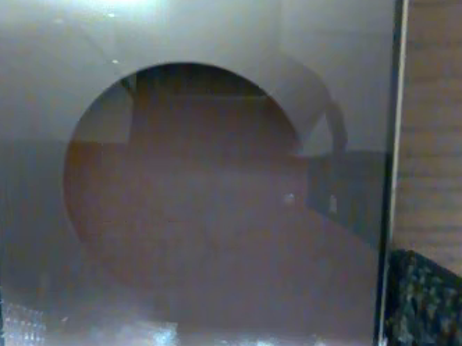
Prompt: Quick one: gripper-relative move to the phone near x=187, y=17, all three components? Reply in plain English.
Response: Estimate: 0.3 cm to the right, 5.2 cm up and 1.1 cm forward.

